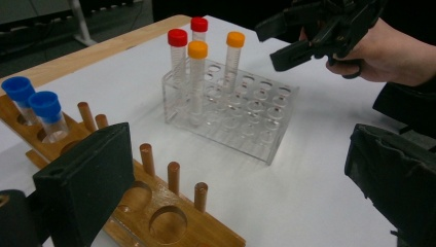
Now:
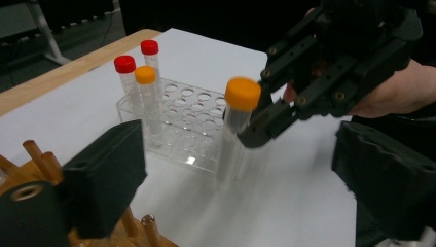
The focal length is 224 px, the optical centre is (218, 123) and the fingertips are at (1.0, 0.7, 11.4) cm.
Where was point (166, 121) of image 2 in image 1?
[210, 99]
